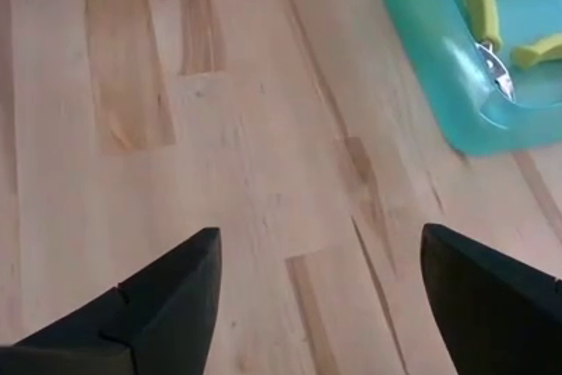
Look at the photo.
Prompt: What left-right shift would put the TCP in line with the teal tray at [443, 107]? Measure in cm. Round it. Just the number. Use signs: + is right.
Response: 9

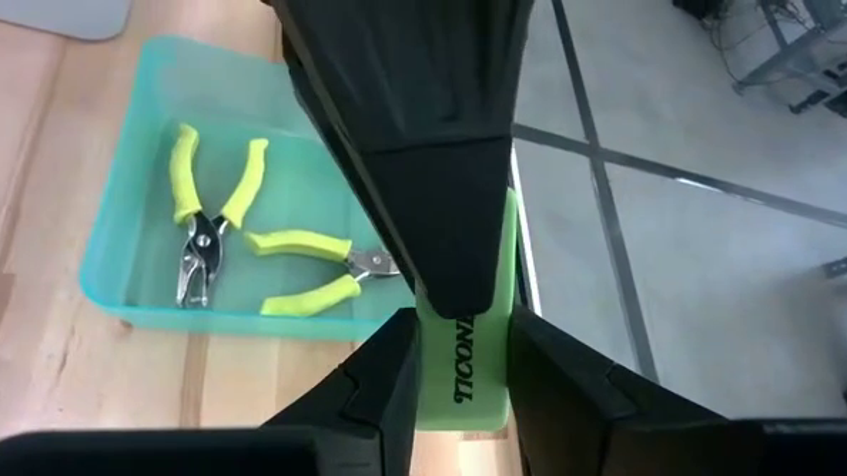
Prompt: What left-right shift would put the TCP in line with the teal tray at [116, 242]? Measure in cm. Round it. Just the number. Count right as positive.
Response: -19

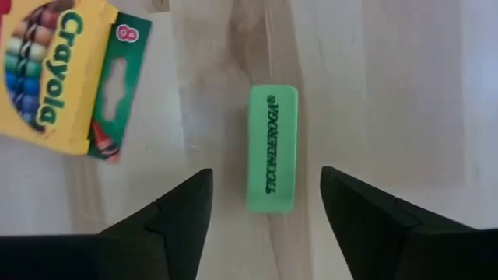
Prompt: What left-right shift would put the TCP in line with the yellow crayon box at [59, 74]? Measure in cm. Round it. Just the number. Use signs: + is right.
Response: -9

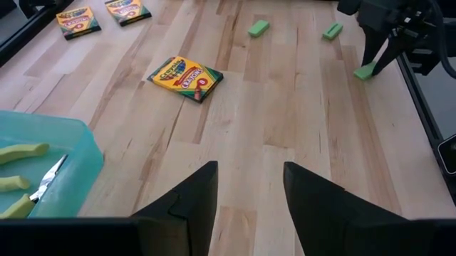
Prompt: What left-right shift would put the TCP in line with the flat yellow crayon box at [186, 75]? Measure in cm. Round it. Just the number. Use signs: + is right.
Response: -8

